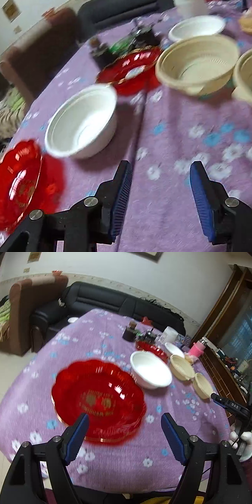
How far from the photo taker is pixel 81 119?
0.369 metres

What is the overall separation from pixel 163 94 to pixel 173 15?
0.395 metres

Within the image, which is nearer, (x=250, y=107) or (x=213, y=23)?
(x=250, y=107)

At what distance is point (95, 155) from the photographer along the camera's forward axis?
31.0cm

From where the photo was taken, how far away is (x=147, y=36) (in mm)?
438

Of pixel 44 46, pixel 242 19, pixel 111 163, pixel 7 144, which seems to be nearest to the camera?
pixel 111 163

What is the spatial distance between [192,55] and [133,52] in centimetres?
16.6

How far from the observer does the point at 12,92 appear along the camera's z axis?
2305mm

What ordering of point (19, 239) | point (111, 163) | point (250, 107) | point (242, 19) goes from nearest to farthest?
point (19, 239) < point (250, 107) < point (111, 163) < point (242, 19)

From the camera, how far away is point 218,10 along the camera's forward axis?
17.52 inches

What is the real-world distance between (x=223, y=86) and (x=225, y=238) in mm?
240

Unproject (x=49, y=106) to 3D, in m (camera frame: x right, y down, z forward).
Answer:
(-0.223, -0.054, 0.515)

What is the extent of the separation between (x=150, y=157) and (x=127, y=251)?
0.132m

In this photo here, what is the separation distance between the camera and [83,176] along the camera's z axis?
0.962 ft

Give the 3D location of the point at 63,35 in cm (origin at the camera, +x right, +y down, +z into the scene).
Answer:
(-63.1, -84.4, 161.0)

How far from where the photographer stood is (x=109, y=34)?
27.99 inches

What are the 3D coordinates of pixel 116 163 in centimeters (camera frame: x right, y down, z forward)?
(-1.5, 5.6, 27.9)

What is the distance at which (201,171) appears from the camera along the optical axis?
100mm

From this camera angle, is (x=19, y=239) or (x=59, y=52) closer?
(x=19, y=239)

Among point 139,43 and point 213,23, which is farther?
point 139,43

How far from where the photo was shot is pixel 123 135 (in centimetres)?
30.8

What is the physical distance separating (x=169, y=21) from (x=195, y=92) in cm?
40.9

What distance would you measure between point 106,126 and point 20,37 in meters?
2.754
